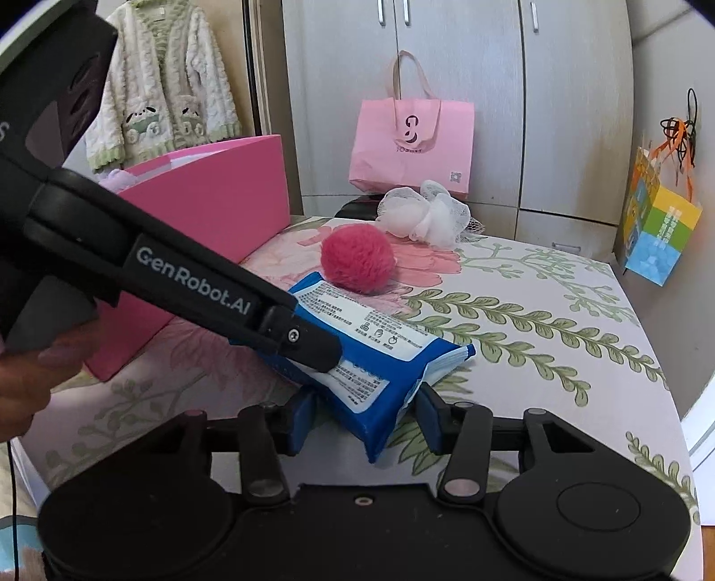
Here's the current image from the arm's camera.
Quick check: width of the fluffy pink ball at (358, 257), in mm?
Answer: Around 58mm.
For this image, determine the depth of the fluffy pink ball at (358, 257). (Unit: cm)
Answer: Around 24cm.
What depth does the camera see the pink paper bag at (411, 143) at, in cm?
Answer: Around 76cm.
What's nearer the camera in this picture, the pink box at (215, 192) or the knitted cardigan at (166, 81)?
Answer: The pink box.
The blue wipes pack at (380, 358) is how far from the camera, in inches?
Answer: Around 6in.
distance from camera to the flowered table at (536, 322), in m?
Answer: Around 0.21m.
